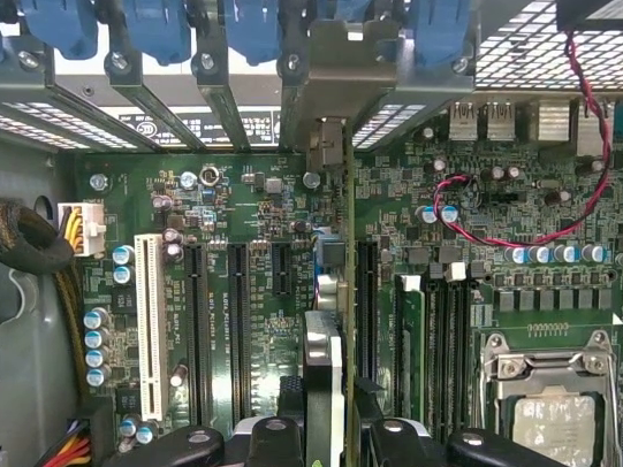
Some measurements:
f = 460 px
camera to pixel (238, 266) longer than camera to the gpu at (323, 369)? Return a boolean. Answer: true
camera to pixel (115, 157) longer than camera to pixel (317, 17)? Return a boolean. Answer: true
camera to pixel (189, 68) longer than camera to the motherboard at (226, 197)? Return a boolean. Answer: false
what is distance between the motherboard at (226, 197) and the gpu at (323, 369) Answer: 11.6 cm
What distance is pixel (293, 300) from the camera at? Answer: 22.1 cm
